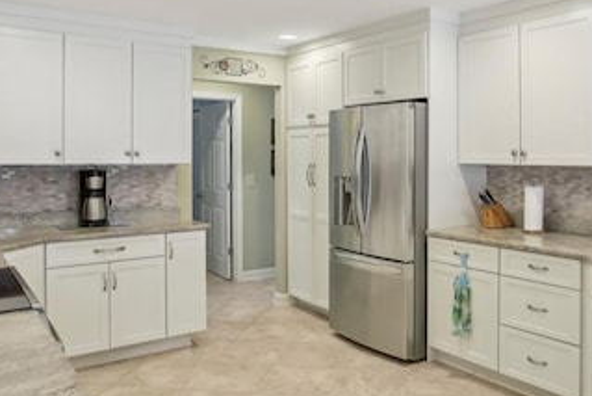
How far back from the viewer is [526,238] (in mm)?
3261

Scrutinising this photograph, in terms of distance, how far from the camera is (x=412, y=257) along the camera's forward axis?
12.1ft

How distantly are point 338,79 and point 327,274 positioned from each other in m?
1.56

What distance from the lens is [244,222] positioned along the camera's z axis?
629cm

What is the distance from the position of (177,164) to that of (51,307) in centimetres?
136

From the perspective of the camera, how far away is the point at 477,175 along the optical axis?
3.92 m

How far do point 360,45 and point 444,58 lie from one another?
2.40 ft

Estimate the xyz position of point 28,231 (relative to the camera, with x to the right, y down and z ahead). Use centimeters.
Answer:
(-169, 20, 398)

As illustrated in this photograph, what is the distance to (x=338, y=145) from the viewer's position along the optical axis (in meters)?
4.15

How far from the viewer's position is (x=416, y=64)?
3701 millimetres

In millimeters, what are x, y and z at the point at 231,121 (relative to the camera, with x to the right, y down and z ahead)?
(-636, -792, 5970)

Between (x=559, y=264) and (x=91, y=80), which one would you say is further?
(x=91, y=80)

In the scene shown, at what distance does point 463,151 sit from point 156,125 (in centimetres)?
221

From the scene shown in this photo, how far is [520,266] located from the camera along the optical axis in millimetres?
3105

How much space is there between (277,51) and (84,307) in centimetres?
256

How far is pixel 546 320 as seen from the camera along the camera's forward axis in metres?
2.98

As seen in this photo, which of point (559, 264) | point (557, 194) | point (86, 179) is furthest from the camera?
point (86, 179)

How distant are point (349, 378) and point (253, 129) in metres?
3.27

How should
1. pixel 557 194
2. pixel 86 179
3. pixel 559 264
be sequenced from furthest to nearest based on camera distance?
pixel 86 179
pixel 557 194
pixel 559 264

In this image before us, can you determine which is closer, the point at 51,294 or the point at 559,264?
the point at 559,264

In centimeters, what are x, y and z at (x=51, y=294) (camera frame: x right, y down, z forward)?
(-143, 56, 370)

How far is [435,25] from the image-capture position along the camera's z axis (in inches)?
142
